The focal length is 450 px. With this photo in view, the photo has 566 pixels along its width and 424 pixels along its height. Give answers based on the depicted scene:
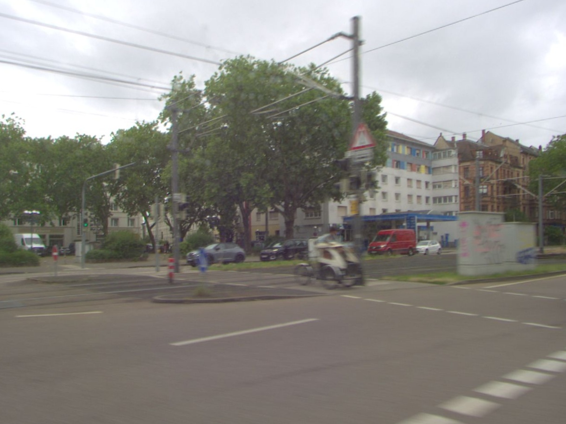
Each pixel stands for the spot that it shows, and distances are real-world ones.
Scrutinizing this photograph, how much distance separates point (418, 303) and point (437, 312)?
1121 mm

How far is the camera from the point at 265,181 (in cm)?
4337

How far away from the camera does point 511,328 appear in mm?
7865

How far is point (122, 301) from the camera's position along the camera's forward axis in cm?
1007

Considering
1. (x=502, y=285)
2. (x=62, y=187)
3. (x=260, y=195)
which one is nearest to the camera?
(x=502, y=285)

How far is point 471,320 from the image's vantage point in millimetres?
8404

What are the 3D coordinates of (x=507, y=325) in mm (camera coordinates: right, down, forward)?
(3845, 1889, 8106)

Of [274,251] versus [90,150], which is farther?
[90,150]

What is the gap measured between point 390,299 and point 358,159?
416cm

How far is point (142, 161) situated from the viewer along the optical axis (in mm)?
63477

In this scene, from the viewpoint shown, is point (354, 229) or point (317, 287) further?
point (354, 229)

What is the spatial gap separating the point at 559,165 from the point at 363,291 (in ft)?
271

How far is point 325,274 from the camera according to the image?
41.1 feet

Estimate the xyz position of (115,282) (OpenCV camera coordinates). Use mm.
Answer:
(-5736, 2311, 15035)

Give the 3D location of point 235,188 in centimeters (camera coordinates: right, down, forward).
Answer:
(-476, -221, 4479)

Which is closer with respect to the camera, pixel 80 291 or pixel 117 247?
pixel 80 291

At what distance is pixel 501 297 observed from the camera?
38.4 feet

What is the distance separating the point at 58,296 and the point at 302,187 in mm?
42080

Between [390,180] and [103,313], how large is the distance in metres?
76.6

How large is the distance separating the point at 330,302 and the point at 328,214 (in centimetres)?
5921

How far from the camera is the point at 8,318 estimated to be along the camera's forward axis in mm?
7826

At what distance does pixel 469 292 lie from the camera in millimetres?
12436

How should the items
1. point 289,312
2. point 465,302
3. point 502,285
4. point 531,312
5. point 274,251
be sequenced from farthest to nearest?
point 274,251 > point 502,285 > point 465,302 > point 531,312 > point 289,312
